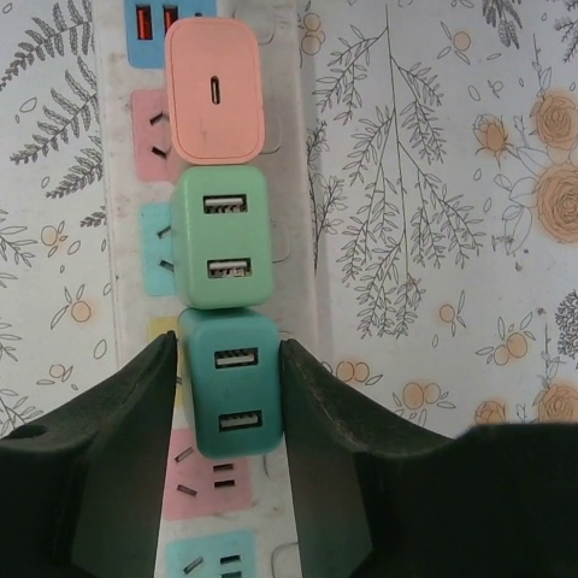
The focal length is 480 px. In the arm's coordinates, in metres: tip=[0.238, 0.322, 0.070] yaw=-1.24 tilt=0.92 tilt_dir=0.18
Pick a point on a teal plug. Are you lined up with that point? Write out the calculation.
Teal plug: pixel (228, 391)
Spot straight below the gripper: (226, 347)
Gap right in the image ≈ -0.003 m
Gap up in the image ≈ -0.011 m
Image right, in the arm's axes = (cos(yaw), sin(yaw)) = (cos(-1.24), sin(-1.24)) = (0.325, -0.946)
Image up, in the arm's axes = (-sin(yaw), cos(yaw)) = (0.946, 0.325)
Move = gap right × image right + gap up × image up = -0.003 × (0.325, -0.946) + (-0.011) × (0.946, 0.325) = (-0.011, -0.001) m
New position = tip + move = (0.238, 0.322) + (-0.011, -0.001) = (0.227, 0.321) m
Length of the move = √((-0.011)² + (-0.001)²) = 0.011 m
Lined up (within 0.02 m)? 0.011 < 0.02, so yes
